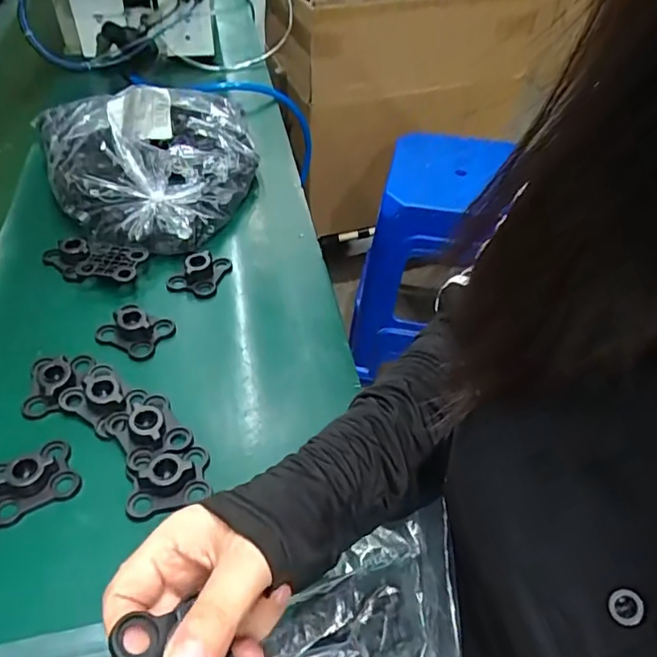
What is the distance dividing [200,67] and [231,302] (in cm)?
60.0

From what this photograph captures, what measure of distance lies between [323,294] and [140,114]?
0.294 metres

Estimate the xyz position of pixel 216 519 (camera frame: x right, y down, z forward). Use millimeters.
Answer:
(-55, 93, 271)

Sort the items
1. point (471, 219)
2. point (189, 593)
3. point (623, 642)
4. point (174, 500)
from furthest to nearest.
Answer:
point (471, 219) → point (174, 500) → point (189, 593) → point (623, 642)

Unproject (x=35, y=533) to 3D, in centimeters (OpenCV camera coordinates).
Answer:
(-20.3, 14.2, 38.6)

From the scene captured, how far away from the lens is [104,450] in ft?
1.398

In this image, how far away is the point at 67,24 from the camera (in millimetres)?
884

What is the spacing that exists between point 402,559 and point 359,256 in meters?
1.465

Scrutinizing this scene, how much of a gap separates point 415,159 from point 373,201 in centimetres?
43.2

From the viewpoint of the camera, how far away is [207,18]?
3.202 ft

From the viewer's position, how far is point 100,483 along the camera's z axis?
16.11 inches

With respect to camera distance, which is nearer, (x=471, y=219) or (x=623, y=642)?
(x=623, y=642)

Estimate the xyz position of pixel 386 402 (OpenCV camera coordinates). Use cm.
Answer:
(3.6, 4.6, 35.0)

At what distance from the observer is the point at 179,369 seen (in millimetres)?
478

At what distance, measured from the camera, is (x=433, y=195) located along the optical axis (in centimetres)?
111.8

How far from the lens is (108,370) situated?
1.519 feet

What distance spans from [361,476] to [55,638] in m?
0.200

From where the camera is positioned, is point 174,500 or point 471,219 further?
point 471,219

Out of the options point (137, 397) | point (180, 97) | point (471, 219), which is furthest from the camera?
point (471, 219)

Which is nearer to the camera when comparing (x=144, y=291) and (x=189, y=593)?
(x=189, y=593)

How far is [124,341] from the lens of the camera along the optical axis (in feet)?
1.618

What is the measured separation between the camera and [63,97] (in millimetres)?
940

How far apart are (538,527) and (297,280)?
1.292 feet
